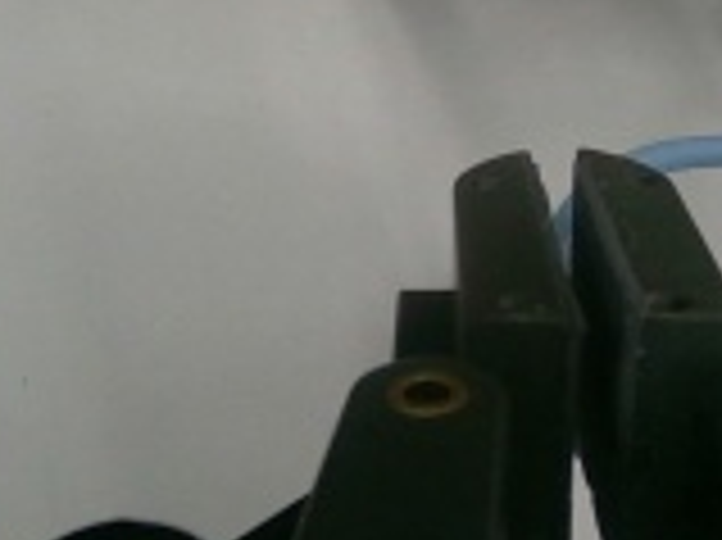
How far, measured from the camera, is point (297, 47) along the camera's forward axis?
0.19 m

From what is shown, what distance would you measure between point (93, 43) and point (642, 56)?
108 mm

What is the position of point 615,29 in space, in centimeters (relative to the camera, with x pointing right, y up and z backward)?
(4.7, 4.5, -17.7)

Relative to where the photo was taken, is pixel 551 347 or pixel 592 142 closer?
pixel 551 347

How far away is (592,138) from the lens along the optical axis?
0.17 metres

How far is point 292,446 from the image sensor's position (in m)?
0.17

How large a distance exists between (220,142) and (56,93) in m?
0.04

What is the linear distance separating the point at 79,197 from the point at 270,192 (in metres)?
0.04

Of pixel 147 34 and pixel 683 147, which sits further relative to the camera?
pixel 147 34

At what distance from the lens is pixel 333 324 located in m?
0.17

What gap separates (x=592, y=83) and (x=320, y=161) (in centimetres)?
5.2

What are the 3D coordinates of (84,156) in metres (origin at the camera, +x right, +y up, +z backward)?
(-0.052, 0.022, -0.194)

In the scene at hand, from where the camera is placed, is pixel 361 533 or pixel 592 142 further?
pixel 592 142

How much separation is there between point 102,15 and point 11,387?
7.5cm

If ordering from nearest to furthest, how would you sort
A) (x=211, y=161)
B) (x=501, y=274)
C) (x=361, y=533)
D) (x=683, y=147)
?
(x=361, y=533)
(x=501, y=274)
(x=683, y=147)
(x=211, y=161)

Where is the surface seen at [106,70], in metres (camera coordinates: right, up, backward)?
(-0.049, 0.040, -0.198)

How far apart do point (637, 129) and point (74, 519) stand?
0.12m

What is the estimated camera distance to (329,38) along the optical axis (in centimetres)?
18.9

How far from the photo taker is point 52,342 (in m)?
0.18

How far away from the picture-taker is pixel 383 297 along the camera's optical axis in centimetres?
17.3

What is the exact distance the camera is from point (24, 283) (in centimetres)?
18.9

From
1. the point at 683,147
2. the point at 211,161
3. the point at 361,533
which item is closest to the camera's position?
the point at 361,533

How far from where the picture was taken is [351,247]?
0.18m
